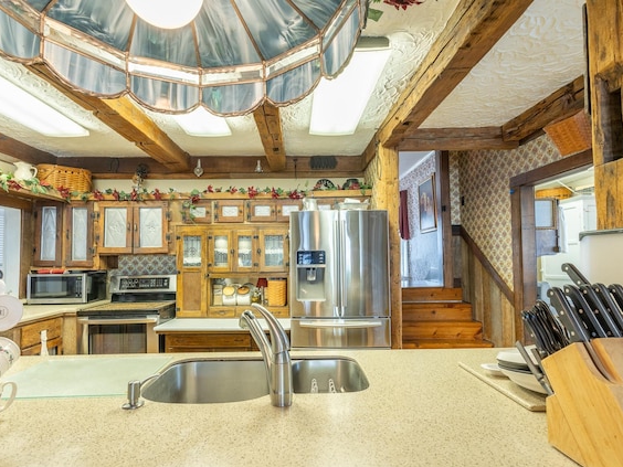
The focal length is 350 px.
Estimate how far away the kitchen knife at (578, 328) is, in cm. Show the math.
Edges: (553, 287), (608, 380)
True size across the view ≈ 22.5 cm
Size in pixels = √((608 − 553)² + (380 − 287)²) = 108 px
Depth = focal length × true size ÷ size in pixels = 350 × 22.5 ÷ 108 = 72.9 cm
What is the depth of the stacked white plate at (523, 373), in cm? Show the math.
Edges: (530, 345), (544, 395)
True size across the view ≈ 15.9 cm
Size in pixels = √((544 − 530)² + (395 − 345)²) = 52 px
Depth = focal length × true size ÷ size in pixels = 350 × 15.9 ÷ 52 = 107.0 cm
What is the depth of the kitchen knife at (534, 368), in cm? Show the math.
Edges: (519, 341), (551, 395)
True size across the view ≈ 17.3 cm
Size in pixels = √((551 − 519)² + (395 − 341)²) = 63 px
Depth = focal length × true size ÷ size in pixels = 350 × 17.3 ÷ 63 = 96.1 cm
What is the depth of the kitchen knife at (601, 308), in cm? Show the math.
Edges: (584, 285), (617, 337)
True size across the view ≈ 12.7 cm
Size in pixels = √((617 − 584)² + (337 − 285)²) = 62 px
Depth = focal length × true size ÷ size in pixels = 350 × 12.7 ÷ 62 = 71.7 cm
